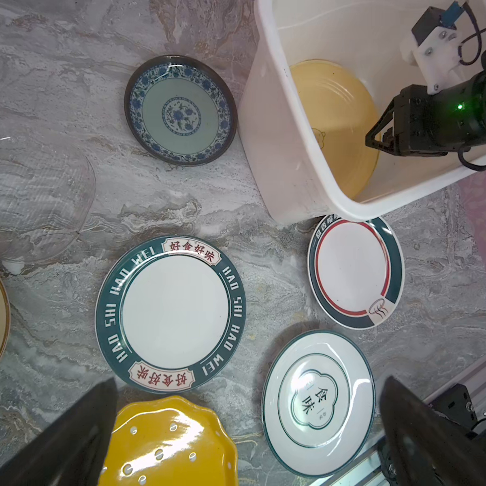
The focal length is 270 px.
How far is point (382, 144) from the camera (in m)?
0.347
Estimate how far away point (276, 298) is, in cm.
40.1
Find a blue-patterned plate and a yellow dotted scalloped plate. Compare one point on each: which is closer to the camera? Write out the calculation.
Blue-patterned plate: at (179, 103), depth ≈ 39.0 cm
Yellow dotted scalloped plate: at (171, 444), depth ≈ 33.1 cm
Depths: 33.1 < 39.0
Answer: yellow dotted scalloped plate
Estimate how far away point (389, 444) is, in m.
0.090
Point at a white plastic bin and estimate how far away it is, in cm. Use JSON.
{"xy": [349, 33], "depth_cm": 36.3}
